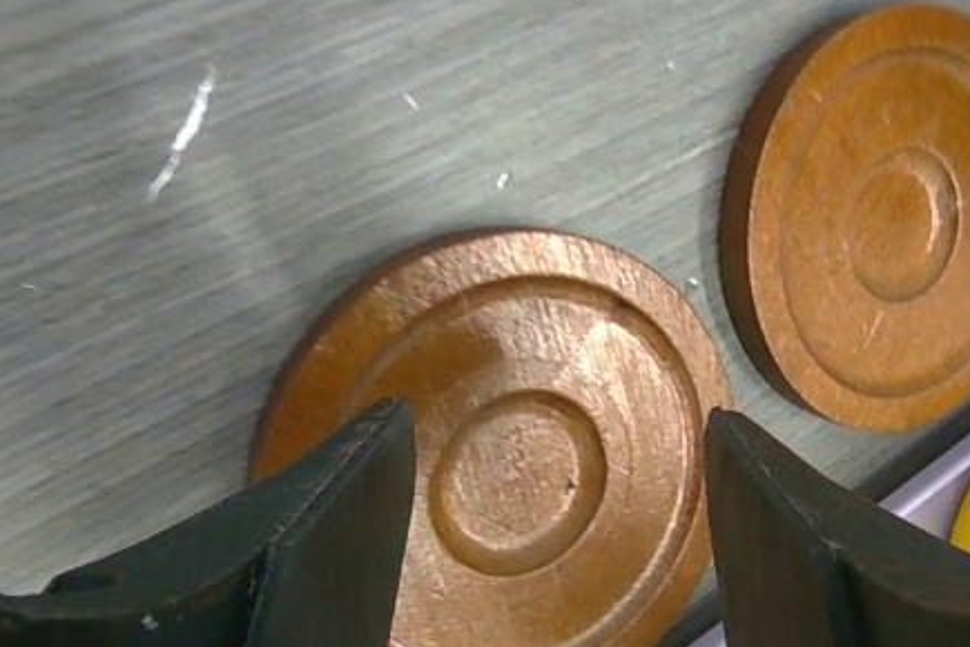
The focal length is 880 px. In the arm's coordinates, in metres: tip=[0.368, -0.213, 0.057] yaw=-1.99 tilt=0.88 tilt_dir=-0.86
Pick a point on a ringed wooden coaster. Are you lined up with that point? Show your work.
Ringed wooden coaster: pixel (560, 378)
Where the gripper would land, going straight down: (478, 384)
Offset right in the image ≈ 0.020 m
Offset up in the image ≈ 0.000 m
Image right, in the arm's axes = (cos(yaw), sin(yaw)) = (cos(-1.99), sin(-1.99)) = (-0.407, -0.913)
Image up, in the arm's axes = (-sin(yaw), cos(yaw)) = (0.913, -0.407)
Move = offset right * image right + offset up * image up = 0.020 * (-0.407, -0.913) + 0.000 * (0.913, -0.407) = (-0.008, -0.018) m
Target = tip + move = (0.368, -0.213) + (-0.008, -0.018) = (0.360, -0.231) m
Distance to move = sqrt((-0.008)^2 + (-0.018)^2) = 0.01970 m
Lined up (within 0.02 m)? 0.01970 < 0.02, so yes
